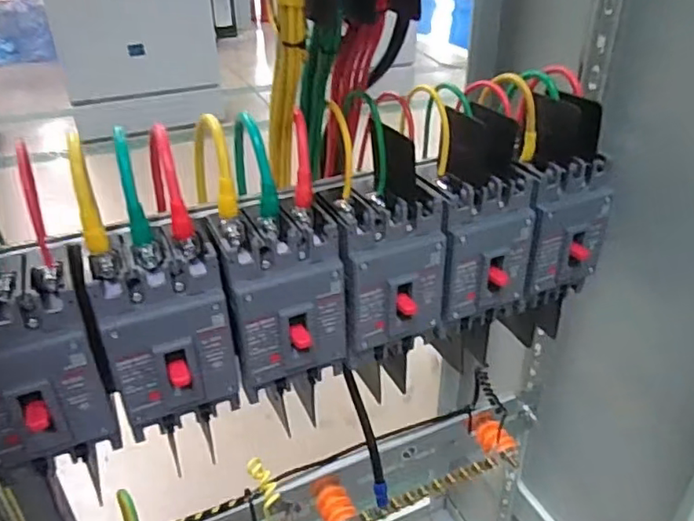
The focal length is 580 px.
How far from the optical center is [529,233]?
450mm

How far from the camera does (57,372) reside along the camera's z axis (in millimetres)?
333

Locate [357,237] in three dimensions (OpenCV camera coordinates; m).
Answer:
(0.007, -0.016, 0.399)

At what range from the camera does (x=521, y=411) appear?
69.7 centimetres

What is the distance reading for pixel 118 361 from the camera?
34.7cm

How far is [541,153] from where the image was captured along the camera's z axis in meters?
0.463

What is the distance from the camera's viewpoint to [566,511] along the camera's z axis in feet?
2.350

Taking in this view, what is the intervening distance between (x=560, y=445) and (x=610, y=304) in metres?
0.203

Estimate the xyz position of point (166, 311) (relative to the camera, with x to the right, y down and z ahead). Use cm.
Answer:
(-11.0, 3.1, 35.1)

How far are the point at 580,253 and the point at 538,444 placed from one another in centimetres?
35.8

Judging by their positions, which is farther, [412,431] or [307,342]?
[412,431]

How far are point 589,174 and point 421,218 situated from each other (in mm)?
155

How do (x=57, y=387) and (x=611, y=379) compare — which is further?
(x=611, y=379)

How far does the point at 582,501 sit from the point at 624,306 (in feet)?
0.865

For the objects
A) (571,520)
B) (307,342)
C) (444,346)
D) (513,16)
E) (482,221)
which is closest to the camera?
(307,342)

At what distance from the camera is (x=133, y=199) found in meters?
0.353

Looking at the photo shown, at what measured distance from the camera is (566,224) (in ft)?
1.514

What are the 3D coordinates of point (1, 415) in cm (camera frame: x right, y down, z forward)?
(-19.7, 8.8, 33.0)

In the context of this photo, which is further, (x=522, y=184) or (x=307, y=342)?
(x=522, y=184)

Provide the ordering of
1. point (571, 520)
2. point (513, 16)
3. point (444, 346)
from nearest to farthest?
point (444, 346)
point (513, 16)
point (571, 520)

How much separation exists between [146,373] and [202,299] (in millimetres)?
58

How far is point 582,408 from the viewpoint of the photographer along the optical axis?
67.4 centimetres

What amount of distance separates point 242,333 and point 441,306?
0.515 ft
